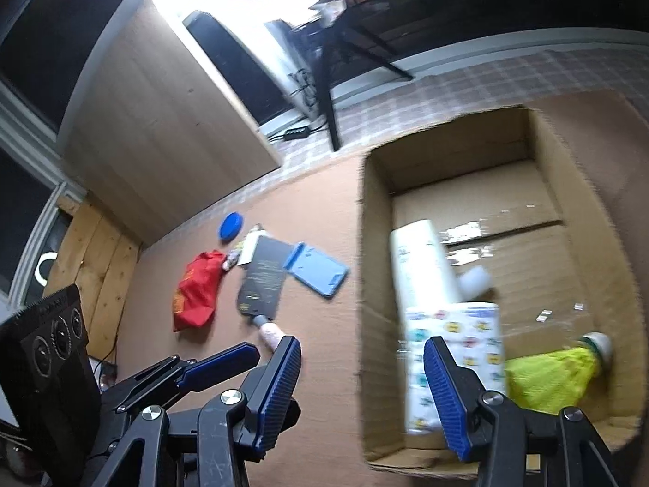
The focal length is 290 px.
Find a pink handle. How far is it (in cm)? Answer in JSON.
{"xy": [272, 335], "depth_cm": 27.0}
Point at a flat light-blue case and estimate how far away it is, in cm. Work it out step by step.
Location: (321, 272)
Edges: (306, 286), (326, 253)
Apparent size = √((326 − 306)² + (286 − 253)²) = 39 px
Actual size ≈ 4.1 cm
Distance from the camera = focal length × actual size / apparent size = 290 × 4.1 / 39 = 30.5 cm
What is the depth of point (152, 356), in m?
0.42
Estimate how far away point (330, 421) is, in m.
0.22
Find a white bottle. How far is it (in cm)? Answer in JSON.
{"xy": [420, 267], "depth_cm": 21.0}
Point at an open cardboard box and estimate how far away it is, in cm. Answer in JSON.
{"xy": [375, 272], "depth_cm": 21.3}
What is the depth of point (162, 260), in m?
0.56
